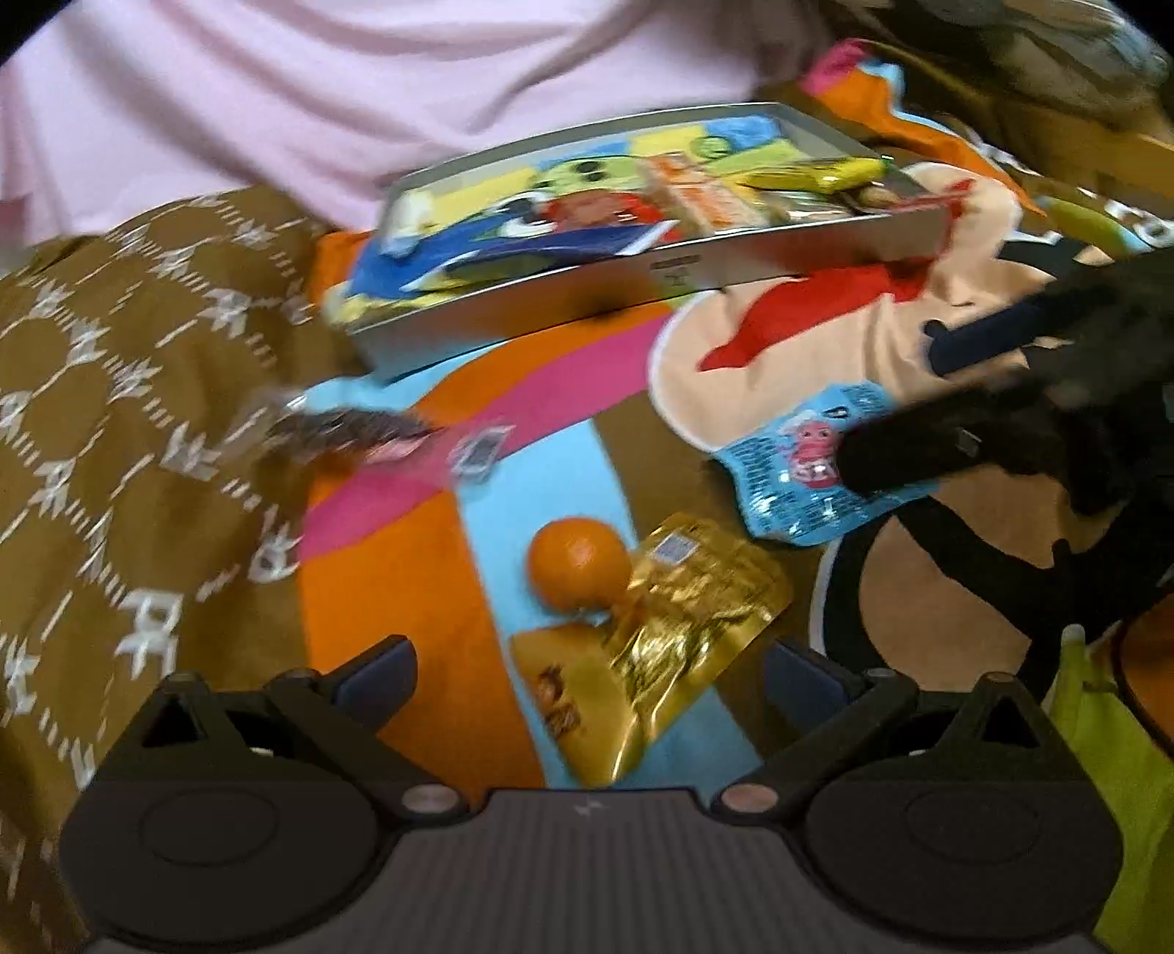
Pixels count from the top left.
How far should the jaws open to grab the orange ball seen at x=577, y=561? 3 cm
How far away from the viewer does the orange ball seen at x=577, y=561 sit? 17 cm
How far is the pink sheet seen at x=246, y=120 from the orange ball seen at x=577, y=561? 48 cm
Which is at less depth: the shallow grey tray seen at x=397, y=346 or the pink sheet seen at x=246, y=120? The shallow grey tray
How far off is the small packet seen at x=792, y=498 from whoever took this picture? 21 cm
